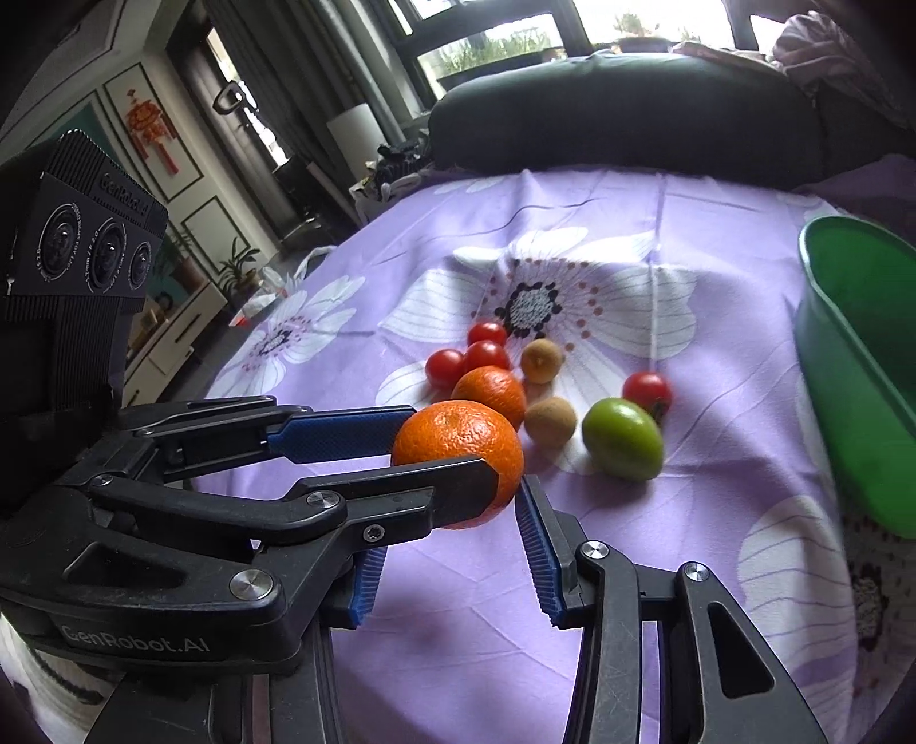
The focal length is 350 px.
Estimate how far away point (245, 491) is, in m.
0.203
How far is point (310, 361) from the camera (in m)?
0.314
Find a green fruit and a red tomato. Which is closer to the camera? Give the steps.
Green fruit: at (622, 438), depth ≈ 14.2 cm
Red tomato: at (446, 363), depth ≈ 22.7 cm
Comparison: 14.2 < 22.7
Closer: green fruit
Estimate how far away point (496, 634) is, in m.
0.114
